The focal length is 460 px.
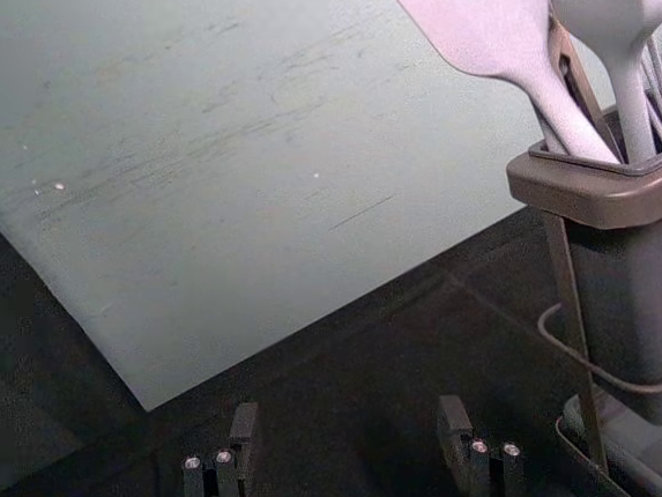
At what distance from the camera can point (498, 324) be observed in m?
0.344

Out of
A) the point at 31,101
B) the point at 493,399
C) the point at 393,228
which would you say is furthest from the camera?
the point at 393,228

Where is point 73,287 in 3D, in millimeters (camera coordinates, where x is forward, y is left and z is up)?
(648, 368, -55)

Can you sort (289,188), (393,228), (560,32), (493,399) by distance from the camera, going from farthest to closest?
(393,228), (289,188), (493,399), (560,32)

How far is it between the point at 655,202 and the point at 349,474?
0.226 meters

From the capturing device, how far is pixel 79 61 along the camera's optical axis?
0.562 metres

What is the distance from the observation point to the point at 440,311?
1.248ft

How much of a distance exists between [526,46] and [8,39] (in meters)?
0.622

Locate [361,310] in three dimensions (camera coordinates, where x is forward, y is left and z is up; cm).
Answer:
(42.4, -2.8, -5.7)

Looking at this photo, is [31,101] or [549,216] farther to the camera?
[31,101]

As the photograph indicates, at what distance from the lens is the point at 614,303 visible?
166 mm

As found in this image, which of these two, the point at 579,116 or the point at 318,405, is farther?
the point at 318,405

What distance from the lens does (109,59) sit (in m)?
0.572

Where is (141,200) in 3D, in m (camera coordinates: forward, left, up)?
(0.640, 0.268, 0.068)

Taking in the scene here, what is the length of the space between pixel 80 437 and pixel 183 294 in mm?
237

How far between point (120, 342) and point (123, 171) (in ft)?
0.863

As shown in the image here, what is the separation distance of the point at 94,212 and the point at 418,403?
523mm

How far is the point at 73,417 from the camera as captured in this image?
0.627 meters

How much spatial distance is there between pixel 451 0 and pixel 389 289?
32.0 cm

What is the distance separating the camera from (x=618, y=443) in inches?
8.47

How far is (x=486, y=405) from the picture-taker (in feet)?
0.950

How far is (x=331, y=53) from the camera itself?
659 mm
